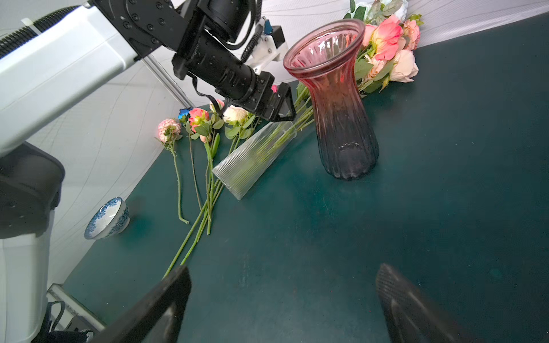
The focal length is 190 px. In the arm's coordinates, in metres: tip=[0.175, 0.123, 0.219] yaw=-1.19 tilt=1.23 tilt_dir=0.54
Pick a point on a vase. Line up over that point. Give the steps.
Vase: pixel (347, 150)
Where the gripper would land: (351, 325)
Offset right in the picture ~ 0.052 m (measured parallel to the ground, though from here the point appears left of the landing spot)
Offset up in the picture ~ 0.198 m
Picture right, in the arm's axes = (cos(yaw), sin(yaw)) = (cos(-1.19), sin(-1.19)) = (0.372, -0.928)
Picture up, in the arm's axes = (-sin(yaw), cos(yaw)) = (0.928, 0.372)
Move = offset right * picture right + offset up * picture up = 0.052 * (0.372, -0.928) + 0.198 * (0.928, 0.372) = (0.203, 0.025) m
New position = tip + move = (0.175, 0.123) + (0.203, 0.025) = (0.378, 0.148) m
Distance to move = sqrt(0.203**2 + 0.025**2) = 0.205 m
Lined up before moving (within 0.02 m)? 0.205 >= 0.02, so no
